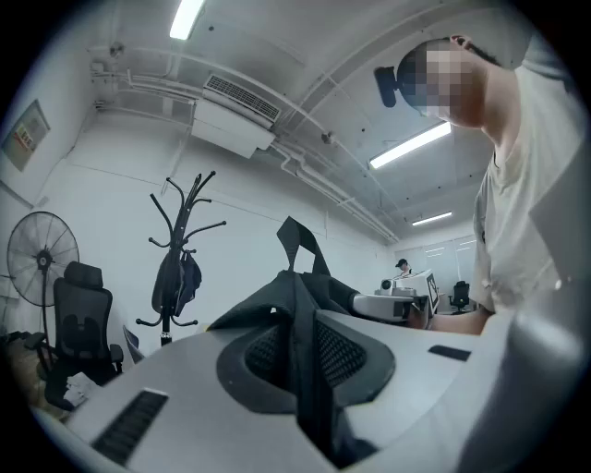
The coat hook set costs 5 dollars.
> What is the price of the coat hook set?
5 dollars
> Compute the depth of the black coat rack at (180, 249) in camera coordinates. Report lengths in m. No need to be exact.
0.5 m
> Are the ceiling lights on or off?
They are on
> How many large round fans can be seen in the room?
There is one large round fan.
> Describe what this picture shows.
A fisheye view of a white-walled office with a black fabric item on a pale table, a person in a light T-shirt on the right, and a black coat rack and office chair on the left.
